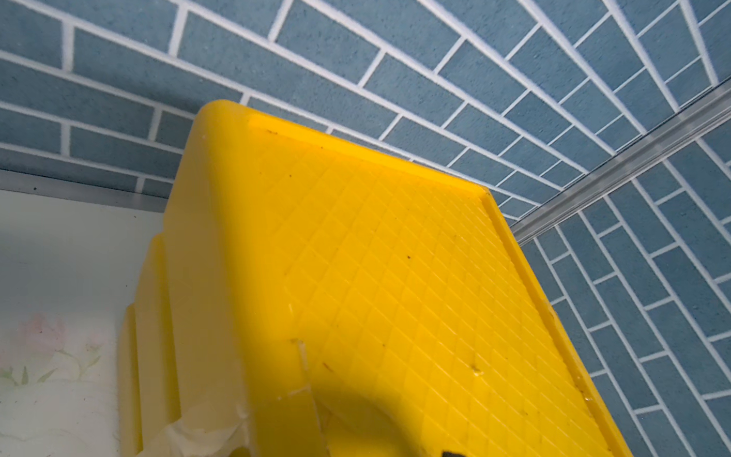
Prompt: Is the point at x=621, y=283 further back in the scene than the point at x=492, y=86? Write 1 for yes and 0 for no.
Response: 1

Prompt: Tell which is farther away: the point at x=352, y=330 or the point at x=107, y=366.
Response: The point at x=107, y=366

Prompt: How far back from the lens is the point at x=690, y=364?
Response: Around 0.532m

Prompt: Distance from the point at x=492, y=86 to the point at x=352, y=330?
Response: Around 0.361m

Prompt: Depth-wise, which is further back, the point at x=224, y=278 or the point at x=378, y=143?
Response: The point at x=378, y=143

